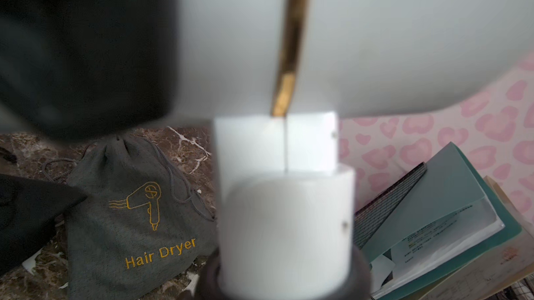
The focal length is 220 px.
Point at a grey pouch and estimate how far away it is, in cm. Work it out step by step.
Pixel: (141, 228)
Opposite edges: (76, 166), (151, 290)
Size in pixels = √((151 − 76)² + (290 − 166)²) = 145 px
True size ≈ 18.5 cm
Depth = focal length × true size / size in pixels = 220 × 18.5 / 145 = 28.1 cm
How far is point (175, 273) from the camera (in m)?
0.314
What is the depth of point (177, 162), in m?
0.469
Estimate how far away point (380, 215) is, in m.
0.489
